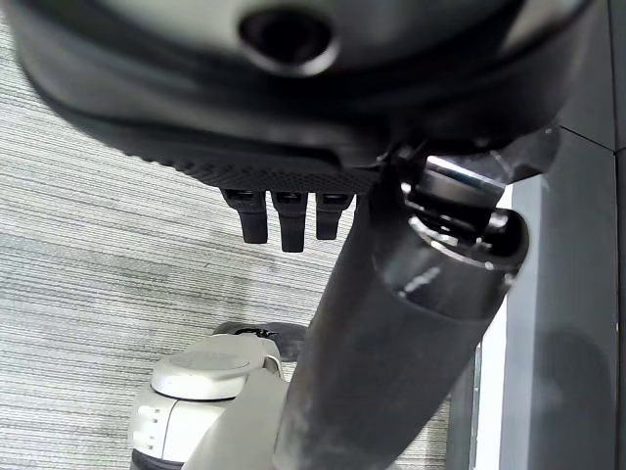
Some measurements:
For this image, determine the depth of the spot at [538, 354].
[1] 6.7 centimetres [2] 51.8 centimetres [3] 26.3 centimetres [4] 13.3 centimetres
2

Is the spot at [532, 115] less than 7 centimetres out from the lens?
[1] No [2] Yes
2

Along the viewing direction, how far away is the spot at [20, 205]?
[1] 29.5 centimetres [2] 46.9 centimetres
2

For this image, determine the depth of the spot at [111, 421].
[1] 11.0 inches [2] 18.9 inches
2

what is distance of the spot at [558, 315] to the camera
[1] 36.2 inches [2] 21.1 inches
2

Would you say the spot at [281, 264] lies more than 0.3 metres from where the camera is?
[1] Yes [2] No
1

